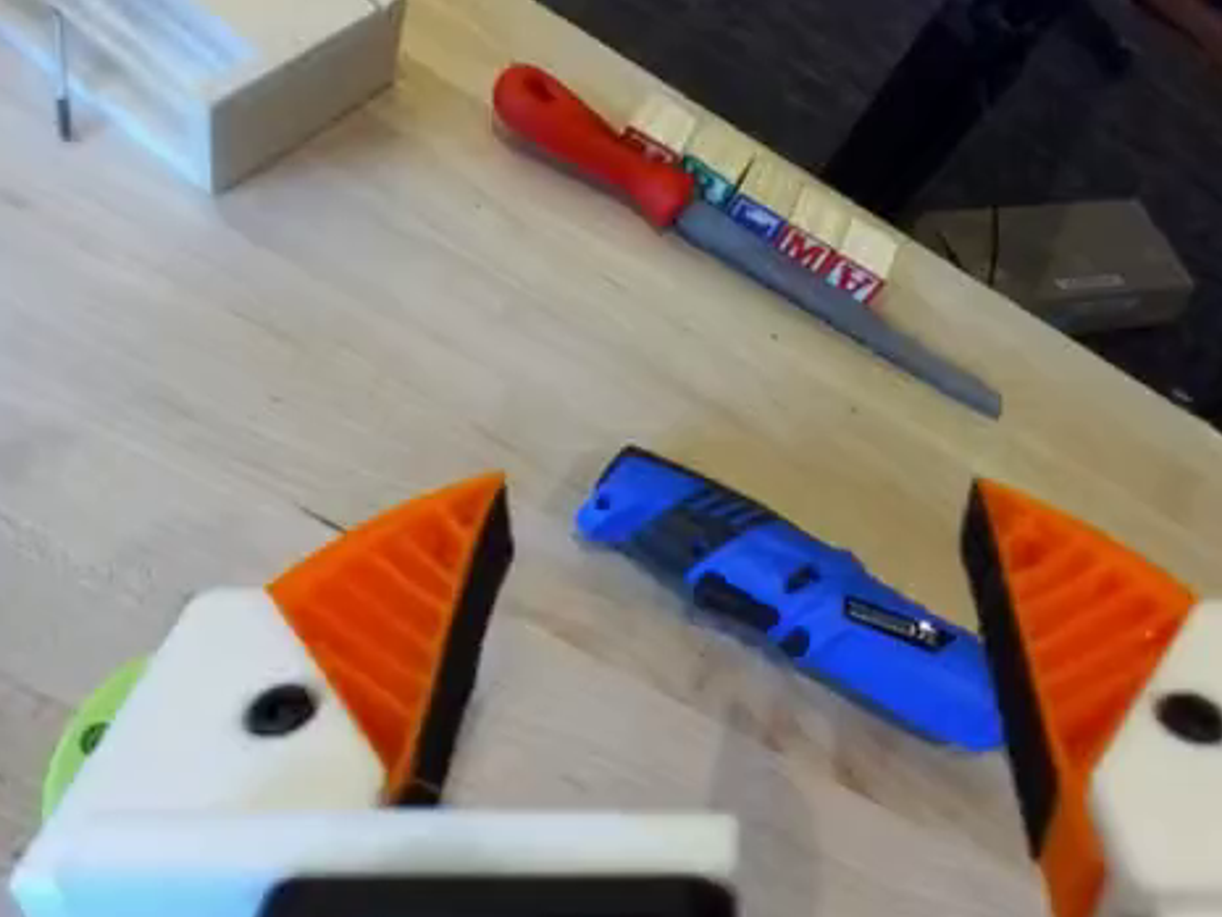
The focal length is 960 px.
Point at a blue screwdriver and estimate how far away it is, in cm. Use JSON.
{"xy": [797, 605], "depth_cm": 37.3}
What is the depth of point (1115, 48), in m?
2.633
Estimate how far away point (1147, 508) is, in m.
0.537
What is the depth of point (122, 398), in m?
0.343
